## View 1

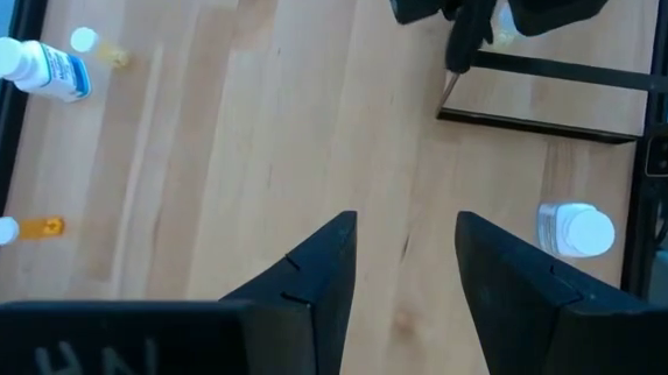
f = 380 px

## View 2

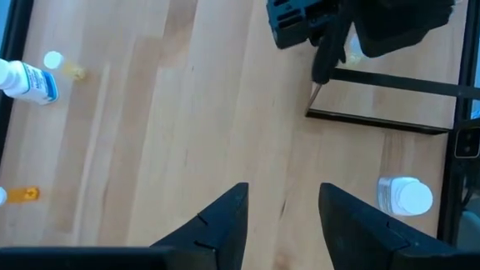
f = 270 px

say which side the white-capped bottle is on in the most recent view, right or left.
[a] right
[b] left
b
